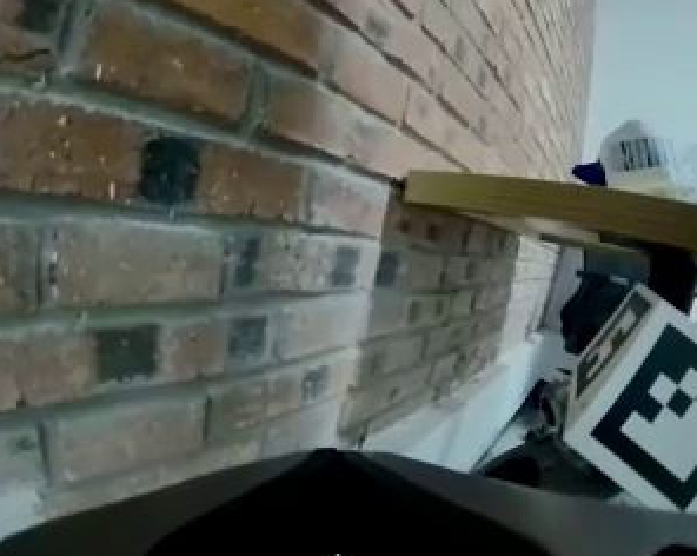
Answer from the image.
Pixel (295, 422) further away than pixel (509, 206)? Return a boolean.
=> true
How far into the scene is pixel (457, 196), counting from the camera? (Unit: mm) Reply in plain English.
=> Around 324 millimetres.
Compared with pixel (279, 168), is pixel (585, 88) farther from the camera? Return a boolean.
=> true
